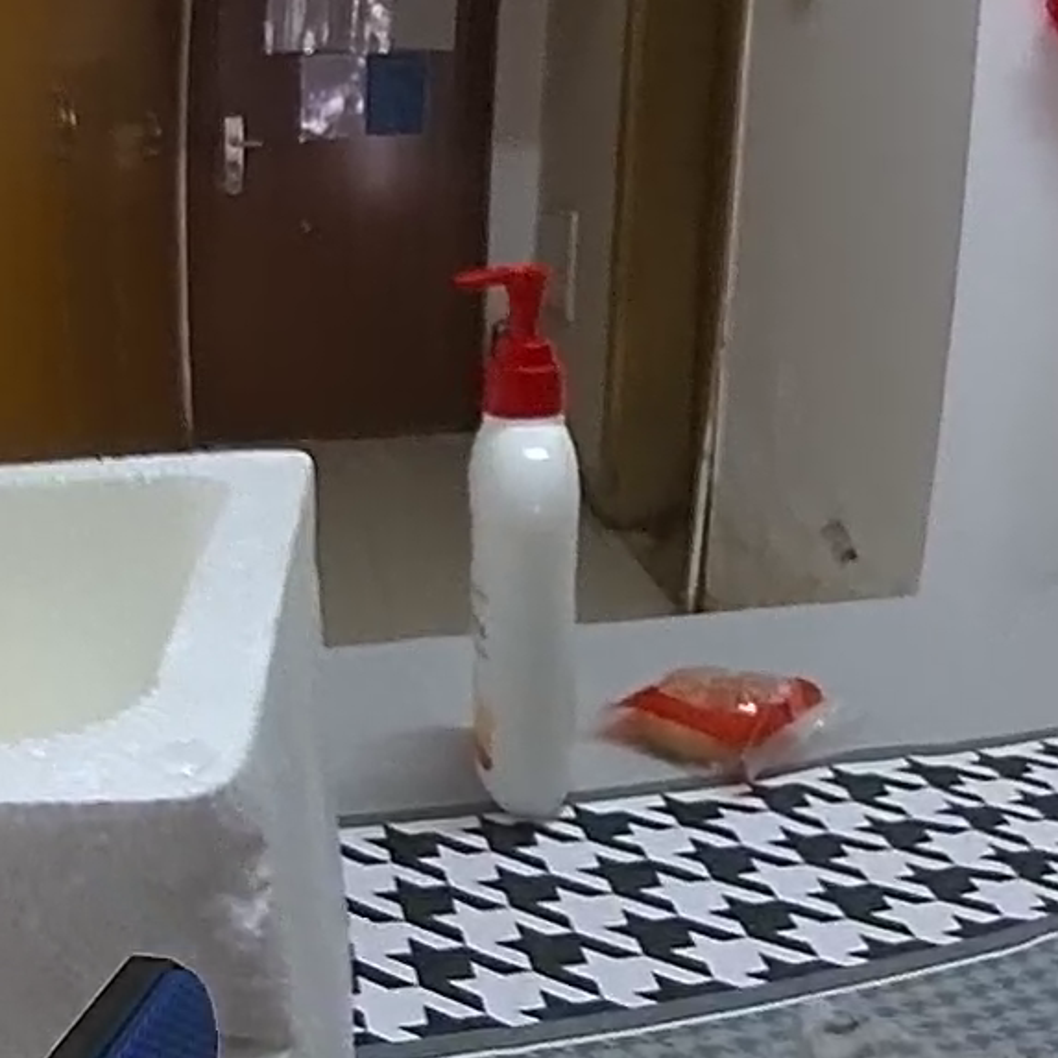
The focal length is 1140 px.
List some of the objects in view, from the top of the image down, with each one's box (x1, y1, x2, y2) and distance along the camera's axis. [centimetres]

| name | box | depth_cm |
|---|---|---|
| white pump bottle | [458, 264, 580, 820] | 37.9 |
| red snack package | [609, 668, 827, 777] | 45.8 |

